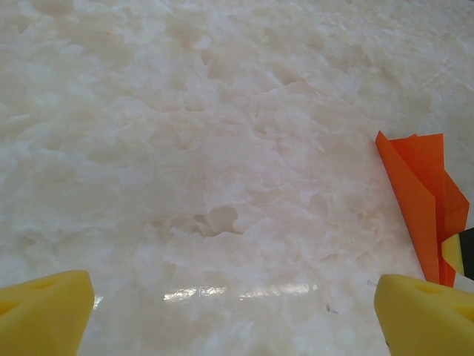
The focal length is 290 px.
[request] How far sideways must you move the gripper to be aligned with the orange paper at pixel <433, 204> in metres?
[reply] right 0.186
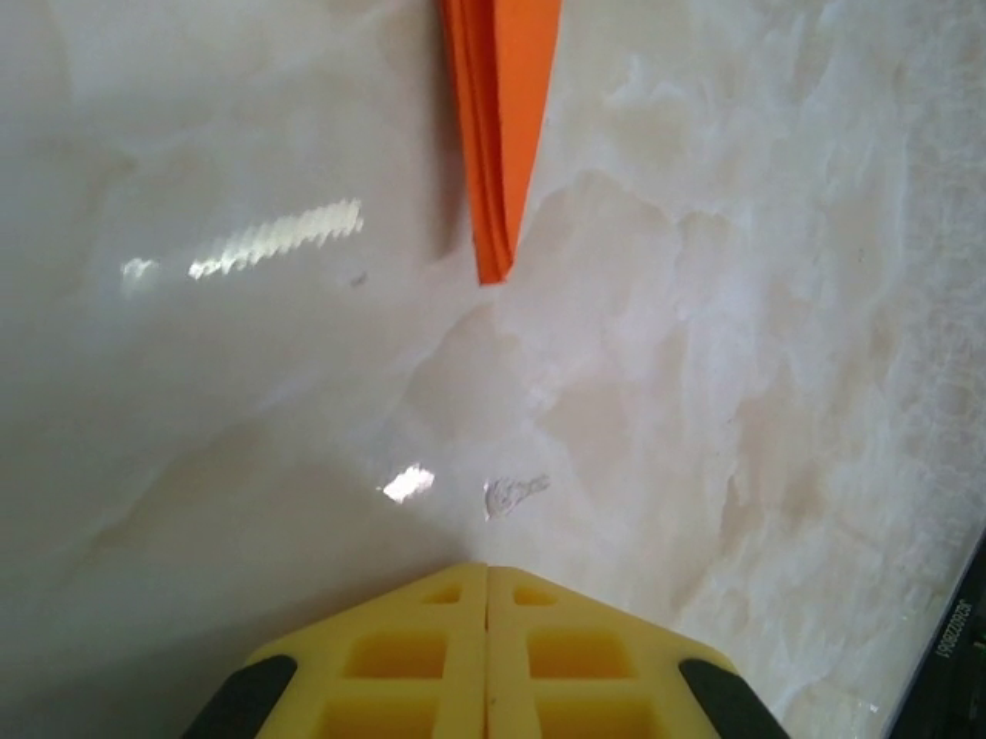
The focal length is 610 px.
[request] How far sideways must you move the gripper to be aligned with the orange paper at pixel <498, 39> in metres?
[reply] right 0.001
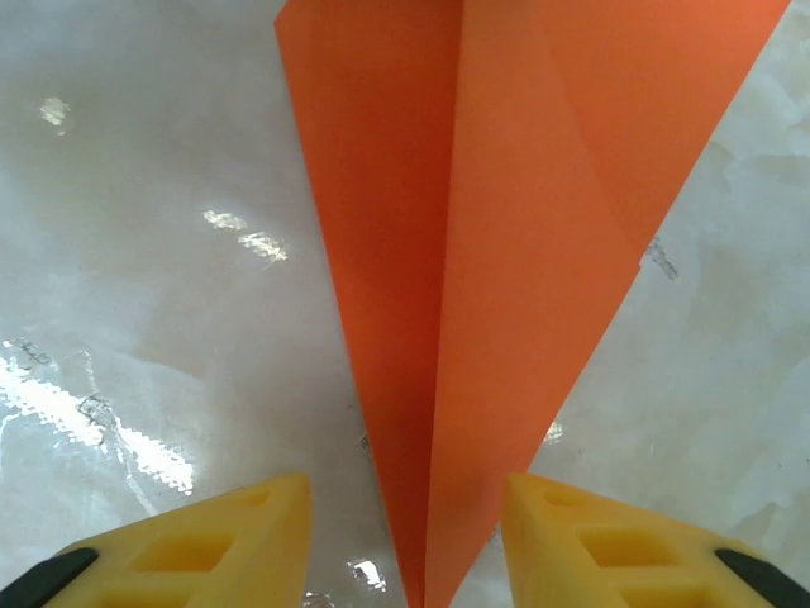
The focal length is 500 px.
[request] How far sideways must you move the gripper to be aligned with the orange paper at pixel <501, 151> in metres?
[reply] right 0.020
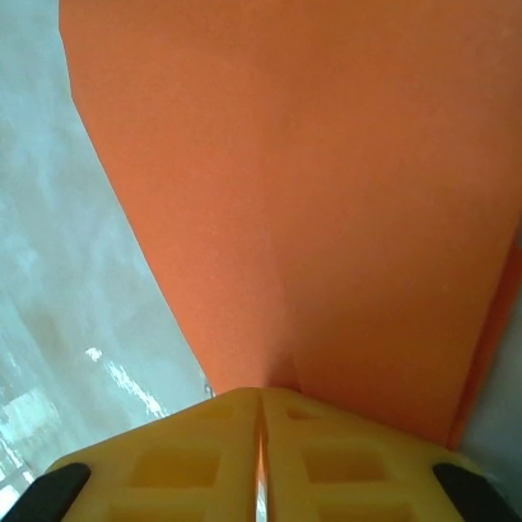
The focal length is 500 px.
[request] How far sideways must you move the gripper to be aligned with the thin bright orange paper sheet at pixel <318, 94> in metres?
[reply] right 0.007
